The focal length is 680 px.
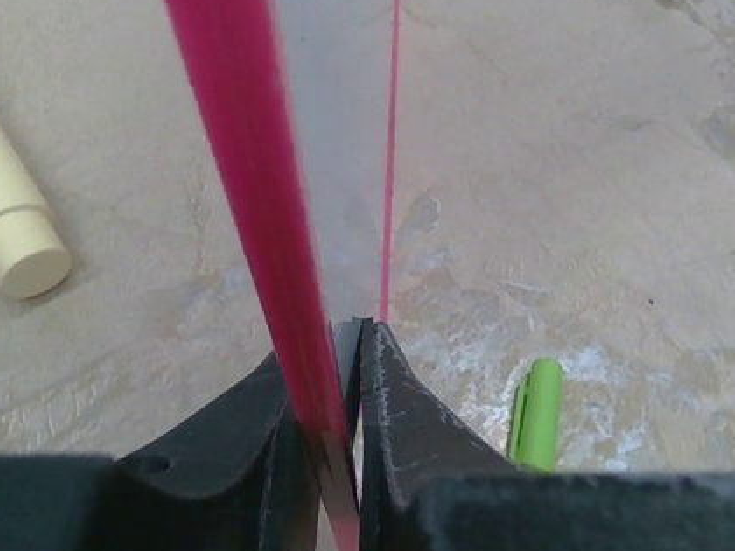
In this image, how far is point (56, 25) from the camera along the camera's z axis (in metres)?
0.341

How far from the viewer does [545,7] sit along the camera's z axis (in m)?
0.383

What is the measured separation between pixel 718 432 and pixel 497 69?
0.203 meters

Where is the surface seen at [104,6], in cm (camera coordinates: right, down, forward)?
(-13.9, -14.2, 35.2)

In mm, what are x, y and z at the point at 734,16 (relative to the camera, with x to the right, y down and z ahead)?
(221, -156, 394)

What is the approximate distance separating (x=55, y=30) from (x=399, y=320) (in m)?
0.234

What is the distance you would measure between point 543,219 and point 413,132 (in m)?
0.073

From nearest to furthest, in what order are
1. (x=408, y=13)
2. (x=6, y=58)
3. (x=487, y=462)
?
(x=487, y=462)
(x=6, y=58)
(x=408, y=13)

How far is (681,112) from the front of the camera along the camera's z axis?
34.0 centimetres

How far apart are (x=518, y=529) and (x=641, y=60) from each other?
14.92 inches

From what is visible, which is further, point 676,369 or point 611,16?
point 611,16

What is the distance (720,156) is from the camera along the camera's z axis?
324 mm

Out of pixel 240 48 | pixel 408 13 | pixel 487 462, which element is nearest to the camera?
pixel 240 48

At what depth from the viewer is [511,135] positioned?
32.1 cm

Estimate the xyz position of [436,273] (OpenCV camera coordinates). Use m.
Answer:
(0.028, -0.001, 0.272)

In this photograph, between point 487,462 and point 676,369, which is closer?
point 487,462

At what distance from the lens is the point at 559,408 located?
0.239m

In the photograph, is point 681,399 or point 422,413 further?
point 681,399

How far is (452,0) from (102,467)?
0.385 meters

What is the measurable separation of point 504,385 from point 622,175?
127 mm

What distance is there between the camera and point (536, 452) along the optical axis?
0.226 meters

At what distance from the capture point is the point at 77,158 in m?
0.292

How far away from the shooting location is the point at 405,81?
0.336 metres
